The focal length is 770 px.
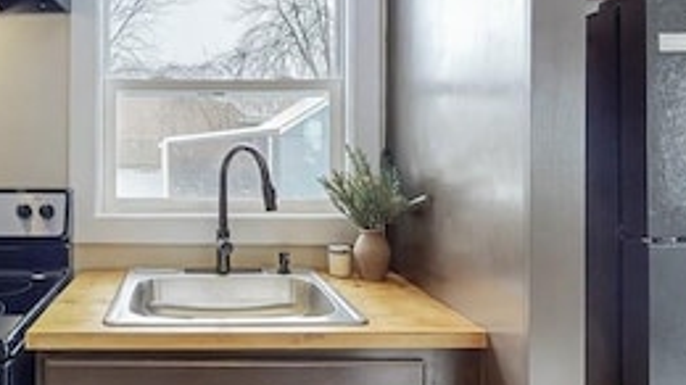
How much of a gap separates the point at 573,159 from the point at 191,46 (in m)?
1.46

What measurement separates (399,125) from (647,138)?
105cm

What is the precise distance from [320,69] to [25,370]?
4.56 feet

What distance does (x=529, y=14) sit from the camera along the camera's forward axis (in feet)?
4.75

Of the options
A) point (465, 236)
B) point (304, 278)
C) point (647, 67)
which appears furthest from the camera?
point (304, 278)

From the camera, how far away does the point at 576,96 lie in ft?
4.75

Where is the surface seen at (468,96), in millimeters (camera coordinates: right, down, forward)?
(276, -216, 1792)

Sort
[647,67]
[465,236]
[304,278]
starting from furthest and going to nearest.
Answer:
[304,278]
[465,236]
[647,67]

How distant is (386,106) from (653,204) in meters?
1.19

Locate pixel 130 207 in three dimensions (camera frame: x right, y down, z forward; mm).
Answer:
(-698, 48, 2444)

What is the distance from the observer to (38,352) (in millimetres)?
1560

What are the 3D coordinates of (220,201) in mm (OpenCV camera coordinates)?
(-384, 30, 2338)

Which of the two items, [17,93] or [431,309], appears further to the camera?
[17,93]

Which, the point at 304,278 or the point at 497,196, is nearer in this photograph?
the point at 497,196

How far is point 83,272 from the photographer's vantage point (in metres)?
2.35

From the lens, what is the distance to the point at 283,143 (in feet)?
8.30

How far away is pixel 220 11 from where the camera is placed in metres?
2.51

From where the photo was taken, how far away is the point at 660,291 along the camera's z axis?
4.75 feet

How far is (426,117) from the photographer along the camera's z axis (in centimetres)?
215

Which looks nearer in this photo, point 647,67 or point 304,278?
point 647,67

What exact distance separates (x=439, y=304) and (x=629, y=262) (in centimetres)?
58

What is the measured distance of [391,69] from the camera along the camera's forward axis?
8.18ft

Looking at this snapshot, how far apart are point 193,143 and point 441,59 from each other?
91cm
